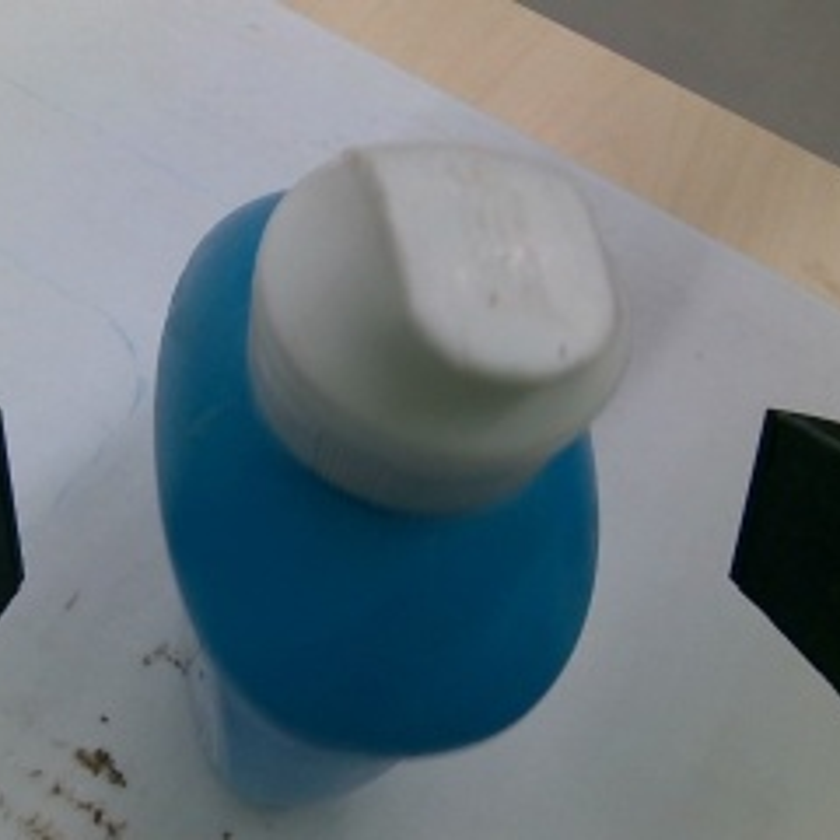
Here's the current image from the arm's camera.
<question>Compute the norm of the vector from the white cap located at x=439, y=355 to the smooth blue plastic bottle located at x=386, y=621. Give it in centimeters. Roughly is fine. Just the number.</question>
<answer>3</answer>
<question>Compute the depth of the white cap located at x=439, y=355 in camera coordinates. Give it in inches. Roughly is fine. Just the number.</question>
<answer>2</answer>
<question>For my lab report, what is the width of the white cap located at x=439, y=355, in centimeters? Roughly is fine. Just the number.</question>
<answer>3</answer>
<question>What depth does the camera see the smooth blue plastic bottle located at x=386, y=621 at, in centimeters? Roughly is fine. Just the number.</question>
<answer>7</answer>
